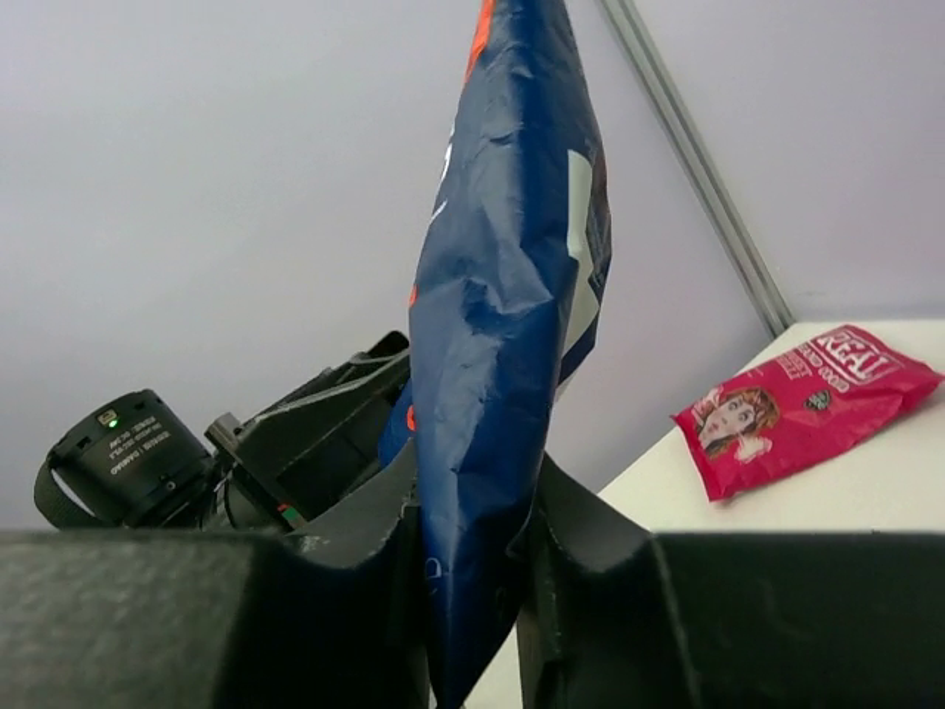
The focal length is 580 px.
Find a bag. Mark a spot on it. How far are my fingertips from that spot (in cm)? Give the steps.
Where the fingertips would meet: pixel (471, 436), depth ≈ 14.9 cm
Bag: pixel (799, 409), depth ≈ 64.4 cm
Forward = object depth - fingertip depth = 64.4 - 14.9 = 49.5 cm
Right of the fingertips ≈ 36.2 cm
Down from the fingertips ≈ 3.6 cm
Distance = sqrt(forward^2 + right^2 + down^2) = sqrt(49.5^2 + 36.2^2 + 3.6^2) = 61.4 cm
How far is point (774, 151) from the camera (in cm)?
75.0
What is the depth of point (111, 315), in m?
0.634
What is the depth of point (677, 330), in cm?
87.5
